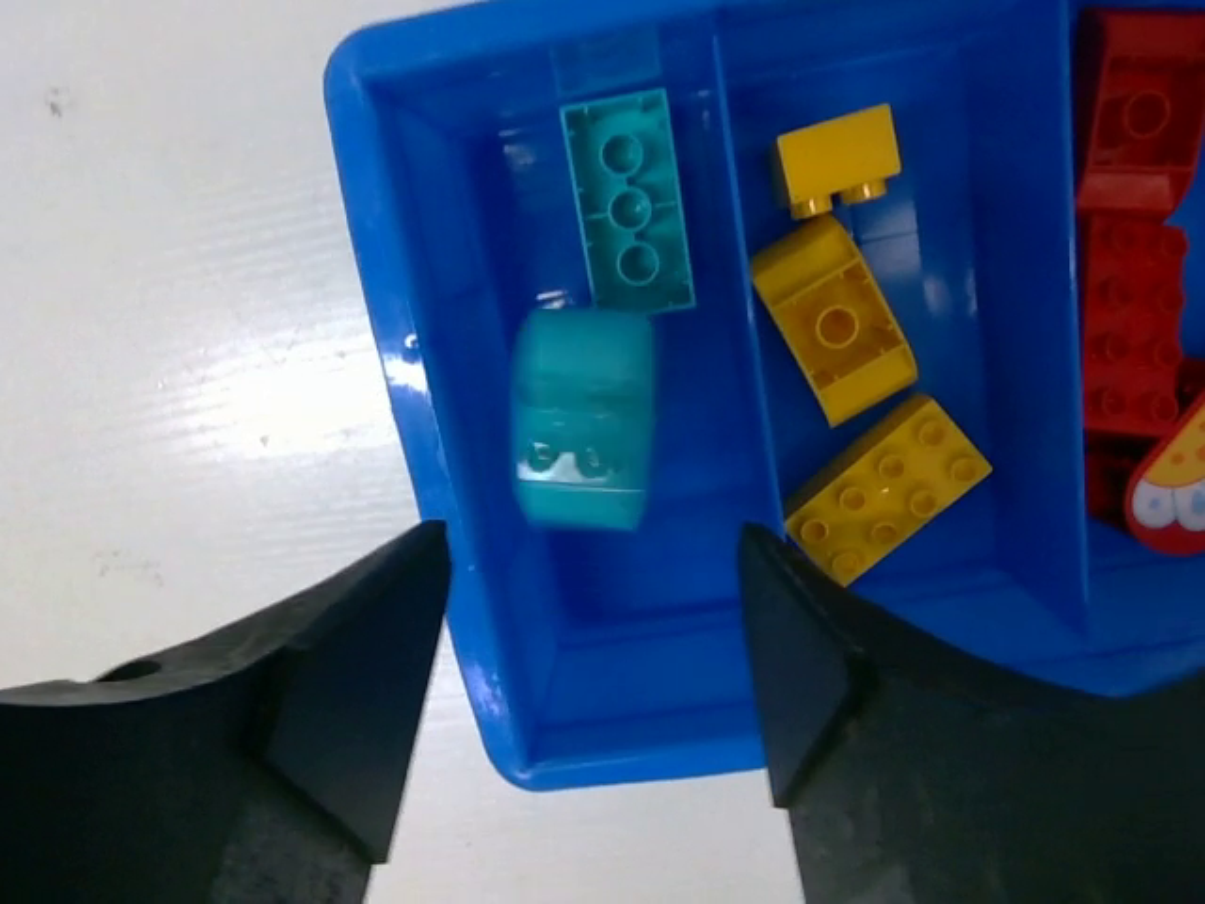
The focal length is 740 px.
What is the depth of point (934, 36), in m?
0.212
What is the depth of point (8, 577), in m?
0.289
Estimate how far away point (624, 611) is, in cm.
27.9
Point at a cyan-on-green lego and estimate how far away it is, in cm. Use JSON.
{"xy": [616, 136], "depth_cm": 21.4}
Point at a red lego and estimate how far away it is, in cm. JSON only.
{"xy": [1140, 70], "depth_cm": 21.0}
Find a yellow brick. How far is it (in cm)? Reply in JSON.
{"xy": [848, 155], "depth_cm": 20.9}
